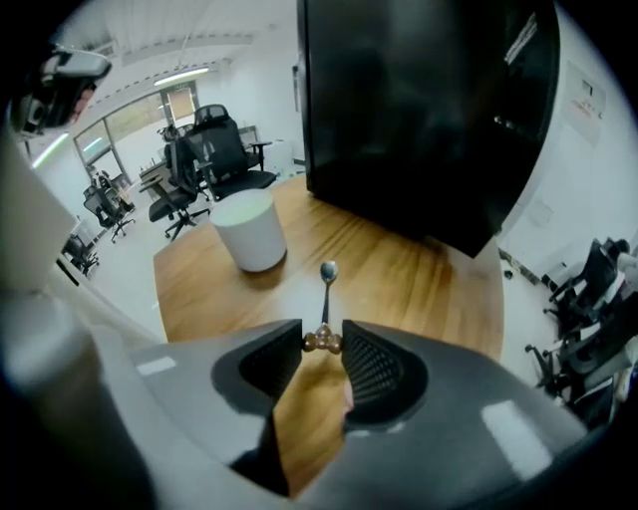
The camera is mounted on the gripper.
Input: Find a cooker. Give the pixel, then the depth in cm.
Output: Not visible.
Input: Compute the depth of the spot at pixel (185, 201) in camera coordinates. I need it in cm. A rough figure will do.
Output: 119 centimeters.
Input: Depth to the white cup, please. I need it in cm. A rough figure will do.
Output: 16 centimeters.
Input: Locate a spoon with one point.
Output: (327, 292)
